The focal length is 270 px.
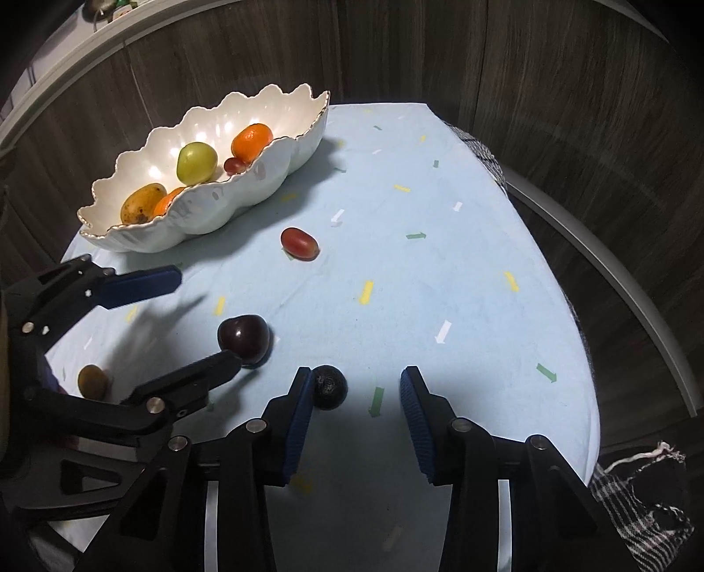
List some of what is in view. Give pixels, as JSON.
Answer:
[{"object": "small brownish fruit", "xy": [93, 382]}]

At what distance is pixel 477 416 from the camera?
11.5 cm

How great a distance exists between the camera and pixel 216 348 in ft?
0.48

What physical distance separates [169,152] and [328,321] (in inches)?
13.29

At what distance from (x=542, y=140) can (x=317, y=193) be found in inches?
11.67

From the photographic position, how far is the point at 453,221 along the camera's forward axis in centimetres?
18.6

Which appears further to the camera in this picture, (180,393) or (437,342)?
(437,342)

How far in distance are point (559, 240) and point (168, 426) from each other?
445mm

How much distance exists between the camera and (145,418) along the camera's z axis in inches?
2.62

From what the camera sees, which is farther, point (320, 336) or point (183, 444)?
point (320, 336)

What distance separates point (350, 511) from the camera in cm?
9.6

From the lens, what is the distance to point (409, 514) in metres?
0.09

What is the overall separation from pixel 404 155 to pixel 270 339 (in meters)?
0.22

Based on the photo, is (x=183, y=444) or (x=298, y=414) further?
(x=298, y=414)

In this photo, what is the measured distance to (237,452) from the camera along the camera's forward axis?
6.3 centimetres

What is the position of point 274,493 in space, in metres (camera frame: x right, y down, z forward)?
(-0.039, 0.091, 0.101)

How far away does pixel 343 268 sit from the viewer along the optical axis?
0.17 meters

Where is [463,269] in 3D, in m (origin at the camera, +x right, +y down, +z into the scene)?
(0.068, -0.021, 0.162)
